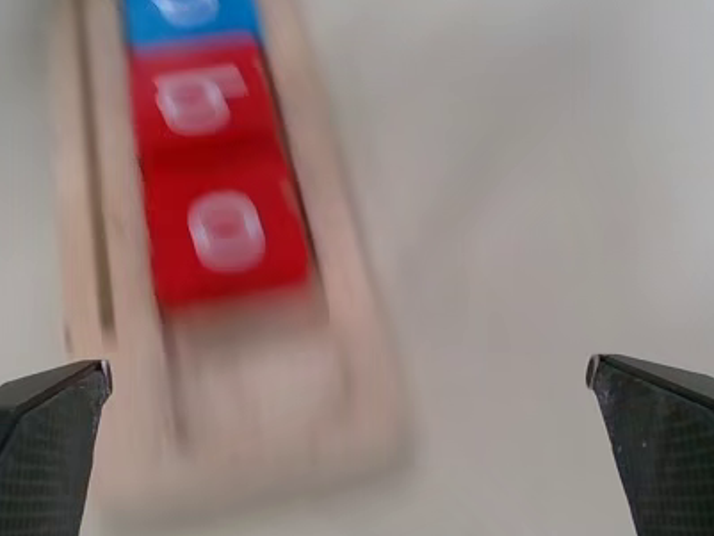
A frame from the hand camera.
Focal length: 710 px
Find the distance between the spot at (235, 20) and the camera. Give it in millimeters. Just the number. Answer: 169
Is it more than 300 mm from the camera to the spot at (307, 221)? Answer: no
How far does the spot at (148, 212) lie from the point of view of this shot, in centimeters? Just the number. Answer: 14.9
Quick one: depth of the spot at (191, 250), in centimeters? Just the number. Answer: 14.2
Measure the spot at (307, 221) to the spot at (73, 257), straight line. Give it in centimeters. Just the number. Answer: 5.2
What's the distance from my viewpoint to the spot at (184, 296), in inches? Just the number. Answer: 5.5
